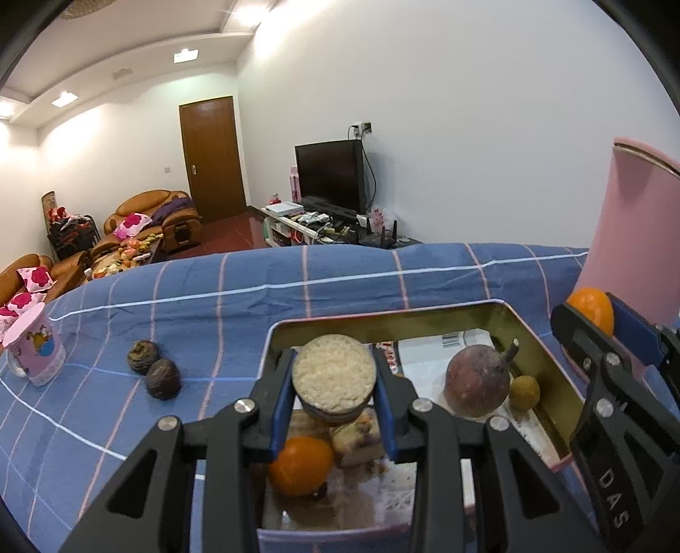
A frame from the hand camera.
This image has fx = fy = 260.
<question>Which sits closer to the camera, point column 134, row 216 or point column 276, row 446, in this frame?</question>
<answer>point column 276, row 446</answer>
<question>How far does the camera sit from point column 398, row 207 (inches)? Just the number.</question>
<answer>54.4</answer>
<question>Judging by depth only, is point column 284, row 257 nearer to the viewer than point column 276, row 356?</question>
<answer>nope</answer>
